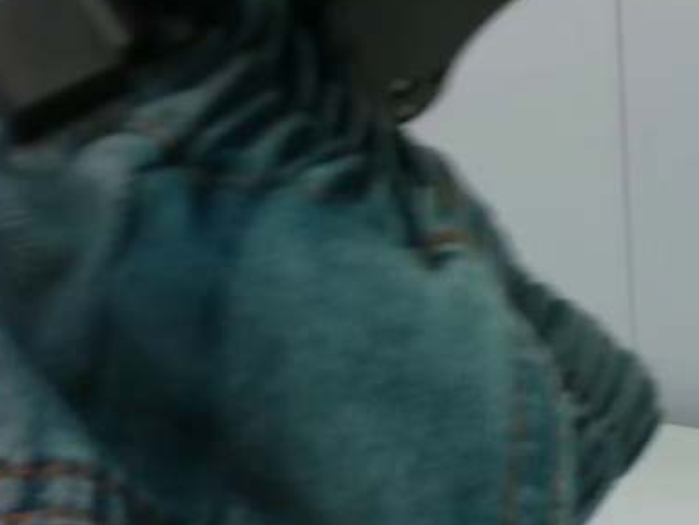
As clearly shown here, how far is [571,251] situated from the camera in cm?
94.5

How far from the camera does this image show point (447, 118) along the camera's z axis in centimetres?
104.9

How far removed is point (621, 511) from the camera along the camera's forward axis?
629 millimetres

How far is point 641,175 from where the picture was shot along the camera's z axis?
87.9cm

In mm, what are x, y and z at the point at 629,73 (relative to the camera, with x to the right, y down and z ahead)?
(222, -150, 880)

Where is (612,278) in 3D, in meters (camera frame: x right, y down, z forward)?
(0.219, 0.013, 0.909)

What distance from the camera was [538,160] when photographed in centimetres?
96.7

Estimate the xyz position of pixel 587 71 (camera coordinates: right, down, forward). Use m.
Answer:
(0.196, -0.157, 0.914)

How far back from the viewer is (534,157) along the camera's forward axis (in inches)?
38.20

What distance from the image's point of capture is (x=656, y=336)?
0.877 meters

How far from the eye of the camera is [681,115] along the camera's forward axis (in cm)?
84.3

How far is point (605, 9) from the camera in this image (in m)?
0.892
